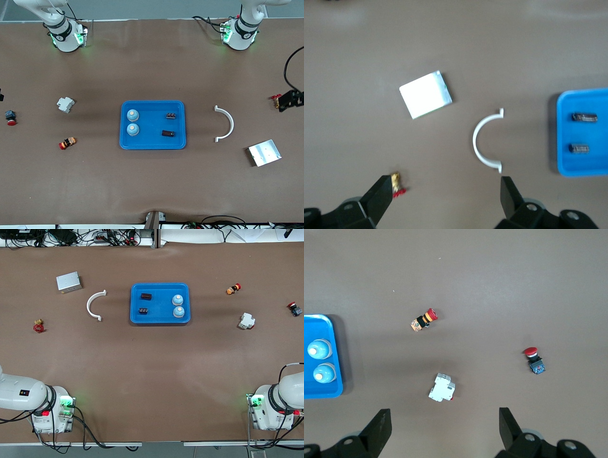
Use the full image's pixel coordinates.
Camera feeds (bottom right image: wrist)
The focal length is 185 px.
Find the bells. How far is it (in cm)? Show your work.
Location: (318, 349)
Endpoints: (318, 339), (320, 359)
Size in pixels = √((320 − 318)² + (359 − 339)²) = 20 px
Real size ≈ 6.2 cm
Distance from the camera = focal length × real size / size in pixels = 185 × 6.2 / 20 = 57.4 cm
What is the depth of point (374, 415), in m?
0.625
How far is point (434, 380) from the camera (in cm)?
59.8
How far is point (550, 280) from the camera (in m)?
0.533
